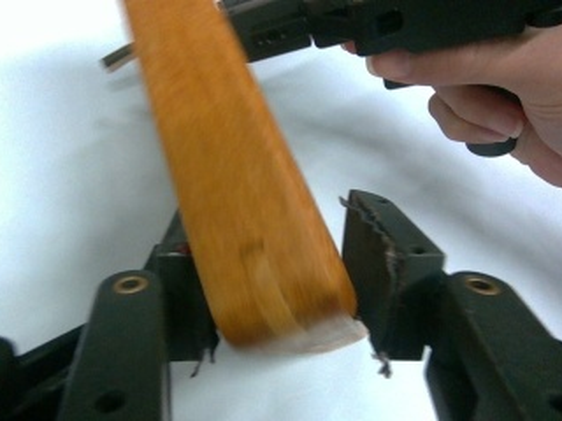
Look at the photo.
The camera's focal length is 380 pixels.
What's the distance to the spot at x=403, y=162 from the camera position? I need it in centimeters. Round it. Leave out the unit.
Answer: 25
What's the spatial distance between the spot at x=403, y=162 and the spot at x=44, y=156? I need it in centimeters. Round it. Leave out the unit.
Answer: 20
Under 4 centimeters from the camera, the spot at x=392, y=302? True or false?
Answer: false
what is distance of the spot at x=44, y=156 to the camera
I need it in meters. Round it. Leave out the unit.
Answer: 0.17
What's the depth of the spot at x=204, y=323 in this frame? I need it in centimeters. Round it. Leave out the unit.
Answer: 8
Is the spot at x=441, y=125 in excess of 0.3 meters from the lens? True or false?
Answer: false
